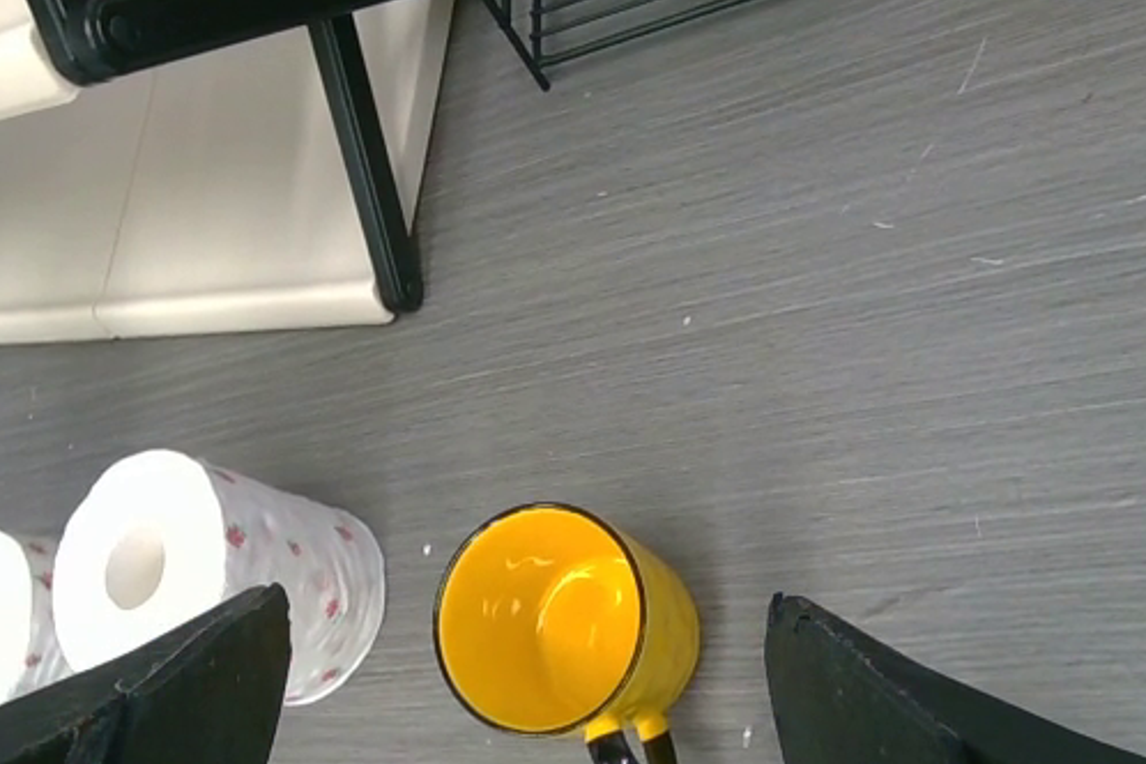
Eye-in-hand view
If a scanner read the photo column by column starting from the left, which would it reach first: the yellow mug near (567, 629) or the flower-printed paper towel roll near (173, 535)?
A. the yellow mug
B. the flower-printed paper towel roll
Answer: B
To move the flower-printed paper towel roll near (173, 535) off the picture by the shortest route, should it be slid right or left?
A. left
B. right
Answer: A
